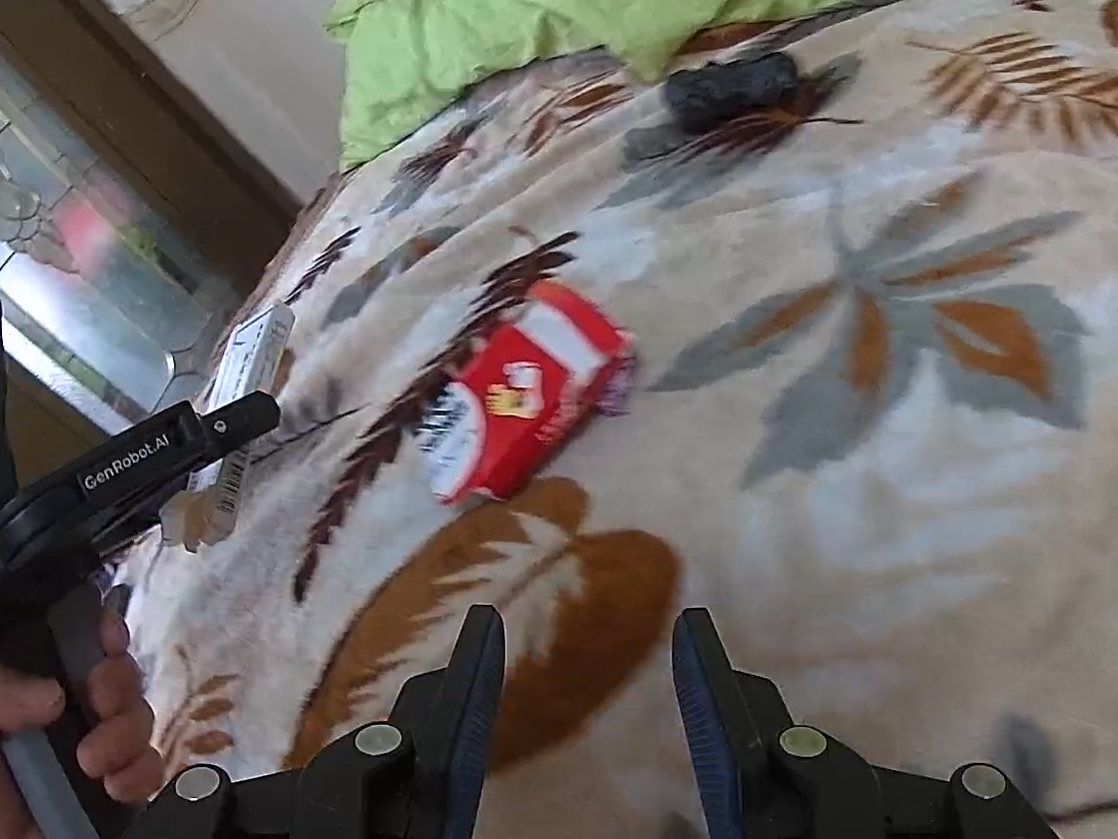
Q1. Tell me the actual length of the red packet. Use a full sentence.
A1. Lengthwise, the red packet comes in at around 4 inches.

